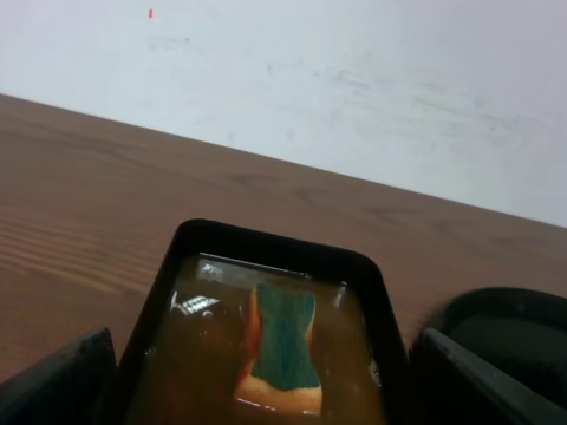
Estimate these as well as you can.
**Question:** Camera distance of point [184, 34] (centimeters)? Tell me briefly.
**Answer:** In camera coordinates, point [184, 34] has a depth of 51.1 centimeters.

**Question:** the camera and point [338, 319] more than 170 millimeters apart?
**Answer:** Yes

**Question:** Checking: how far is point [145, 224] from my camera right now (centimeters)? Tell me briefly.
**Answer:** From the viewpoint of this photo, point [145, 224] is 38.7 centimeters away.

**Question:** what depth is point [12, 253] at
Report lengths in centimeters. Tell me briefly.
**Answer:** The distance between the lens and point [12, 253] is 31.0 centimeters.

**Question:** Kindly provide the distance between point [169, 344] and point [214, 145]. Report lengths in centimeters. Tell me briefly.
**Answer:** Measured in 3D, the distance from point [169, 344] to point [214, 145] is 38.2 centimeters.

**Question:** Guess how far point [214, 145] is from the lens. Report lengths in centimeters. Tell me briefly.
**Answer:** In camera coordinates, point [214, 145] has a depth of 59.8 centimeters.

